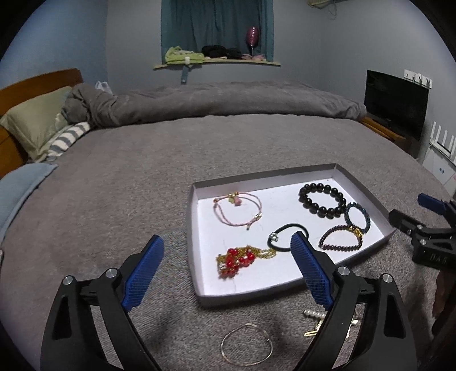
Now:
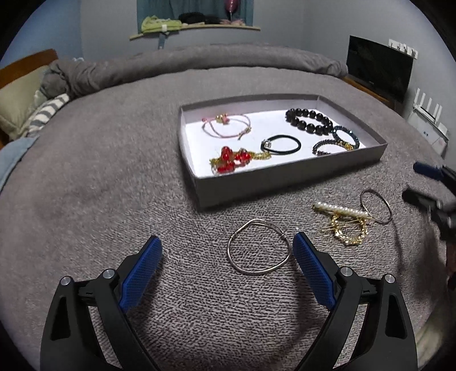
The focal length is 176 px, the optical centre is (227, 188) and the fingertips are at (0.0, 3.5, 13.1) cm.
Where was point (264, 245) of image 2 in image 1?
[251, 345]
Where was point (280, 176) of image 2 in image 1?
[276, 290]
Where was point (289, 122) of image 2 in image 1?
[301, 202]
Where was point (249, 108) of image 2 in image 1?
[263, 184]
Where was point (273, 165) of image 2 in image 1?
[270, 286]
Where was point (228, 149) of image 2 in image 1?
[233, 251]
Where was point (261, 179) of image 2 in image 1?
[258, 294]
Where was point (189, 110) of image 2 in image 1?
[201, 187]
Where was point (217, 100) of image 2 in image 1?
[230, 178]
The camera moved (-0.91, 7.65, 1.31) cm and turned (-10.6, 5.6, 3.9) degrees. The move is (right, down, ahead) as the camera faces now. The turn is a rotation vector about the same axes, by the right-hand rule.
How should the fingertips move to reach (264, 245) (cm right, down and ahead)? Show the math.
Same point in image 1: (251, 345)
Lens distortion: too large to triangulate
Estimated depth ≈ 12.7 cm
Right of the camera ≈ 2.7 cm
Down from the camera ≈ 4.3 cm
Offset = (right, down, depth) - fingertips = (2.7, 4.3, 12.7) - (0.0, 3.5, 13.1) = (2.7, 0.8, -0.4) cm
Is that point where the fingertips would close? maybe
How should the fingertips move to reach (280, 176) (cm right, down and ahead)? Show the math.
Same point in image 1: (276, 290)
Lens distortion: too large to triangulate
Estimated depth ≈ 15.1 cm
Right of the camera = (x - centre x) · depth / focal length = (280 - 227) · 15.1 / 176 = 4.5 cm
Down from the camera = (y - centre y) · depth / focal length = (176 - 188) · 15.1 / 176 = -1.0 cm
Offset = (right, down, depth) - fingertips = (4.5, -1.0, 15.1) - (0.0, 3.5, 13.1) = (4.5, -4.5, 2.0) cm
Is that point where the fingertips would close? no
